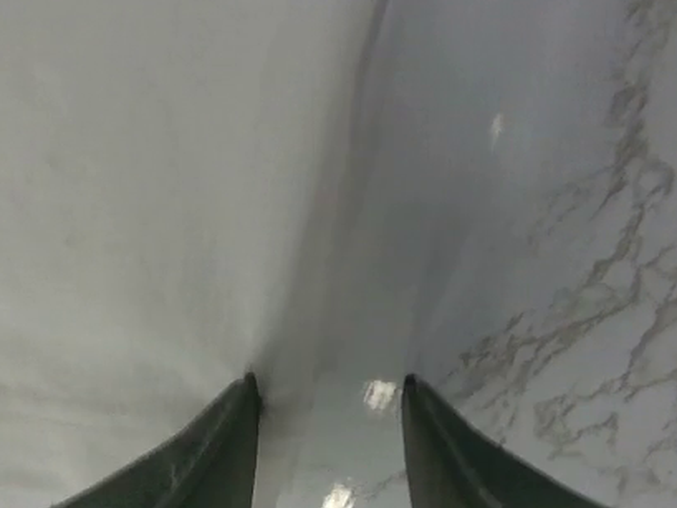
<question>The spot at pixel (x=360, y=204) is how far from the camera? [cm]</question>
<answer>13.6 centimeters</answer>
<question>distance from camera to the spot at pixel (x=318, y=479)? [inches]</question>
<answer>6.3 inches</answer>
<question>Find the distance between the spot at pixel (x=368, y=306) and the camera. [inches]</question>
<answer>5.7 inches</answer>
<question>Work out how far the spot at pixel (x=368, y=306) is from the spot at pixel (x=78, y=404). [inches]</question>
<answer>3.0 inches</answer>
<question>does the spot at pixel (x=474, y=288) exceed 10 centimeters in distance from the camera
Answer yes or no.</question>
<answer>yes</answer>
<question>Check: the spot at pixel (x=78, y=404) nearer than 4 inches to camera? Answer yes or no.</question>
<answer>no</answer>
